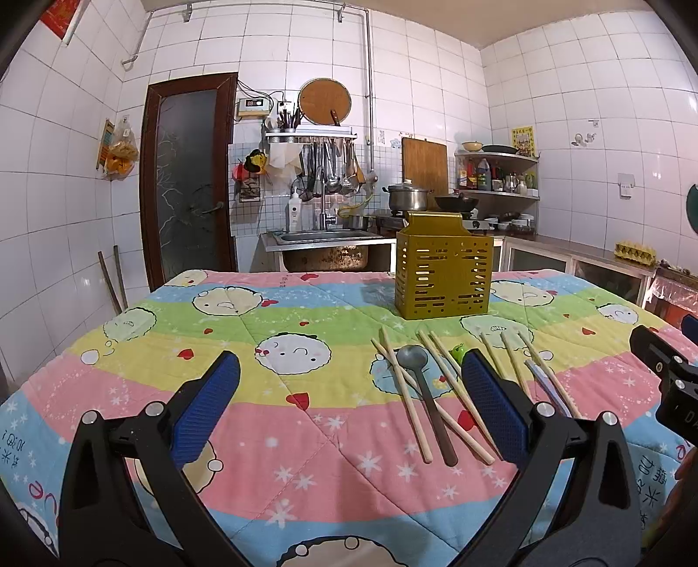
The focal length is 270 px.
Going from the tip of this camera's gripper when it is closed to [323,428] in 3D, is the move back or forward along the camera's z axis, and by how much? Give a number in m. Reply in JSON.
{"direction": "forward", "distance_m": 0.068}

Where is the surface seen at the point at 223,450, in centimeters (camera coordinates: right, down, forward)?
(-9.8, 13.5, 16.2)

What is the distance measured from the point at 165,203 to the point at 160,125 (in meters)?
0.537

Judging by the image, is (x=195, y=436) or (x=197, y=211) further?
(x=197, y=211)

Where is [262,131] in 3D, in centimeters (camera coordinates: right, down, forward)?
(-54.3, -92.3, 145.8)

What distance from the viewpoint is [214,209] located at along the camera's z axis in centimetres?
150.6

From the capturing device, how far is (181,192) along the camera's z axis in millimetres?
1408

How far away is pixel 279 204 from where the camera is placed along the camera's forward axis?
5.369 ft

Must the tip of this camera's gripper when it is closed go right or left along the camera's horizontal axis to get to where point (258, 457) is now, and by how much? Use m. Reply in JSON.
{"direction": "left", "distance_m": 0.068}

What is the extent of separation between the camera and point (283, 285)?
0.557m

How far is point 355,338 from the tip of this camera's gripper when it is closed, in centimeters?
22.6

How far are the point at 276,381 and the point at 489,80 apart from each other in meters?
3.041

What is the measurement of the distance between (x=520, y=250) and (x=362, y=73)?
1667mm

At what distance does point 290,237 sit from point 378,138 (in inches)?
39.23

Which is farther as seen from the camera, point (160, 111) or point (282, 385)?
point (160, 111)

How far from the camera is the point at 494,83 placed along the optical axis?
185.4 centimetres

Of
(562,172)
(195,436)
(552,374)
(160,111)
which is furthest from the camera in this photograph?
(562,172)

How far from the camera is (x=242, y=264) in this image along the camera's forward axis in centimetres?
164.8

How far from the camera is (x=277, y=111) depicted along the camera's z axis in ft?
4.724

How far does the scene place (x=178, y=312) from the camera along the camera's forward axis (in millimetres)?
390

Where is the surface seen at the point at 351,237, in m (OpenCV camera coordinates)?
(0.013, -0.209, 1.392)

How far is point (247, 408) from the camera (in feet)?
0.698

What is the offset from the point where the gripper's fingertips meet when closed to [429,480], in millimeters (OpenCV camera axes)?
(55, 104, 9)

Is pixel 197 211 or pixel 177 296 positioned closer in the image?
pixel 177 296

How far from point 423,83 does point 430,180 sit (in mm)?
864

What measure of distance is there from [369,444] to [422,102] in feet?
7.550

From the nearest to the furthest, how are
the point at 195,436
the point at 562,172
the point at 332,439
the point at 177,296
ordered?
the point at 195,436
the point at 332,439
the point at 177,296
the point at 562,172
